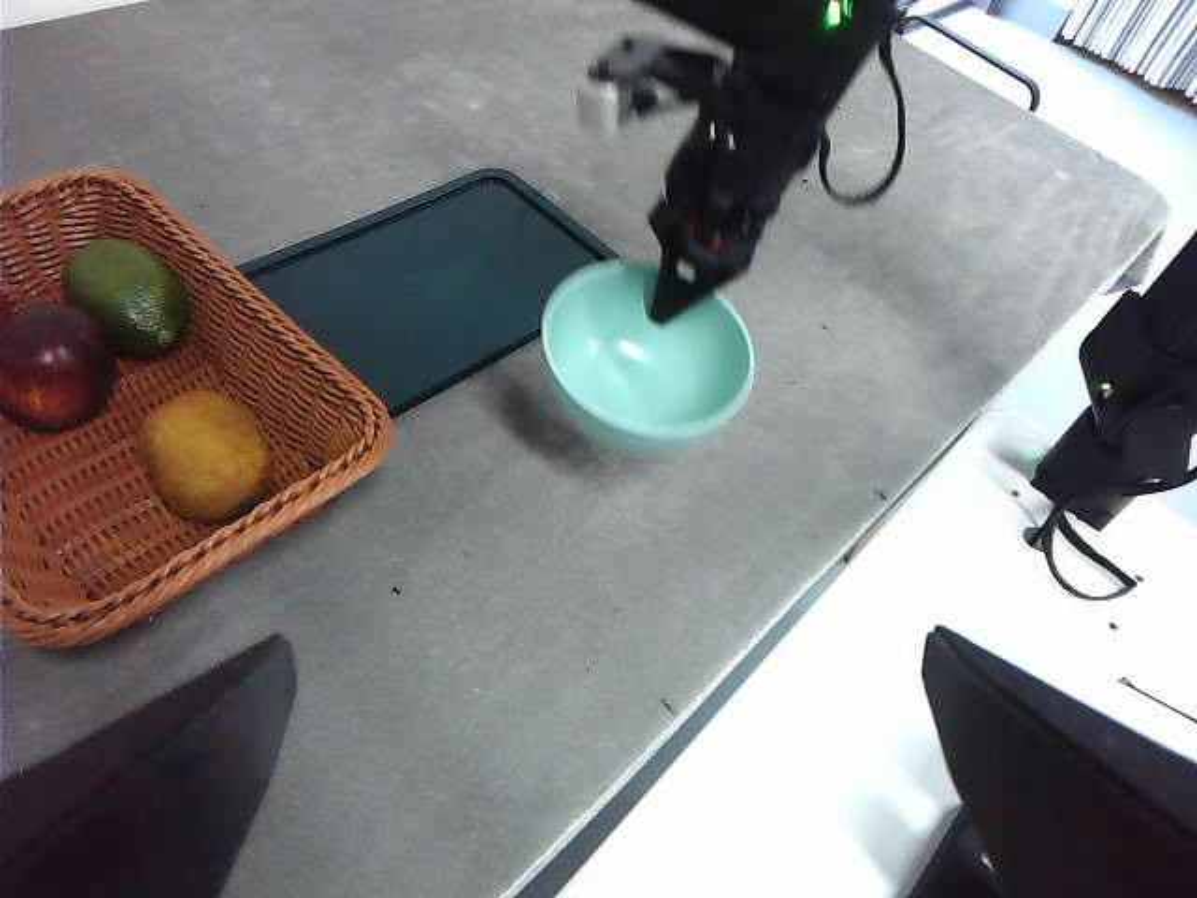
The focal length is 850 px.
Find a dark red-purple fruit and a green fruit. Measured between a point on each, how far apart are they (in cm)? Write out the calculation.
Dark red-purple fruit: at (51, 365), depth ≈ 43.8 cm
Green fruit: at (129, 298), depth ≈ 47.7 cm
Offset in the image plane ≈ 4.5 cm
Depth offset = 47.7 - 43.8 = 3.9 cm
Distance = √(offset in the image plane² + depth offset²) = √(4.5² + 3.9²) = 6.0 cm
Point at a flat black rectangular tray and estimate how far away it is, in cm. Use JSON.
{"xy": [432, 281], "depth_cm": 61.2}
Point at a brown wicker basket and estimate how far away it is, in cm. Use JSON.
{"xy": [358, 440], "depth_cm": 44.7}
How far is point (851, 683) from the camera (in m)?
0.480
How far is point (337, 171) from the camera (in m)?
0.674
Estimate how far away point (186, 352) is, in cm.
51.8
